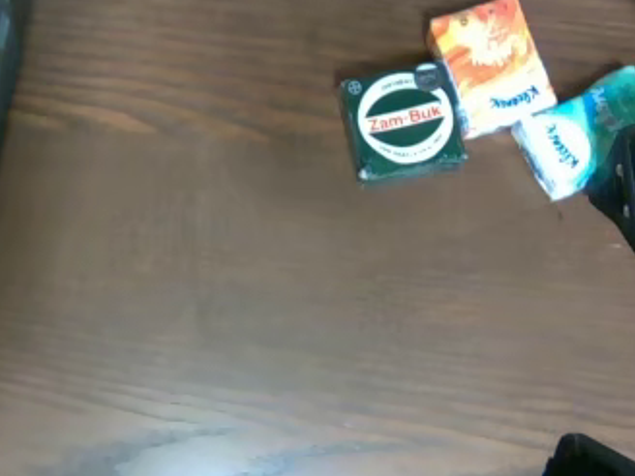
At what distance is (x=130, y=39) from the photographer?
15.94 inches

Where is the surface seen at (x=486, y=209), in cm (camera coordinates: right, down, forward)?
(10.2, -1.7, 40.3)

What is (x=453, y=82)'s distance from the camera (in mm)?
387

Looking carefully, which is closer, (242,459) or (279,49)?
(242,459)

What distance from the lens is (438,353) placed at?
38.9cm

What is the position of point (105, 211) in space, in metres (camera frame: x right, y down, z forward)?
(-0.135, -0.017, 0.388)

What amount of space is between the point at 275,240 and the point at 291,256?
0.045 feet

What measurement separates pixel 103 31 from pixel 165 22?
0.137 feet

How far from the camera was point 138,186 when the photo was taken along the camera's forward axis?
392 millimetres

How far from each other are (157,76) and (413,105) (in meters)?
0.163

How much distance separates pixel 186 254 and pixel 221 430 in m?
0.110

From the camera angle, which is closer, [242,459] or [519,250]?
[242,459]

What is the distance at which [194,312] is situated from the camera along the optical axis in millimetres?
383

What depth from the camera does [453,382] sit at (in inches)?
15.26

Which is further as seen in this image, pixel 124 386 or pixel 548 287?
pixel 548 287

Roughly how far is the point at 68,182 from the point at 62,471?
0.180 meters

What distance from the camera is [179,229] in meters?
0.390

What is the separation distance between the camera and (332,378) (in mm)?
383

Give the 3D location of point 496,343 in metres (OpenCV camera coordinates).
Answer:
(0.106, 0.063, 0.392)

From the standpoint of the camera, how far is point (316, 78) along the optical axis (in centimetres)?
40.8

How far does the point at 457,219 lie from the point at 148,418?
8.90 inches
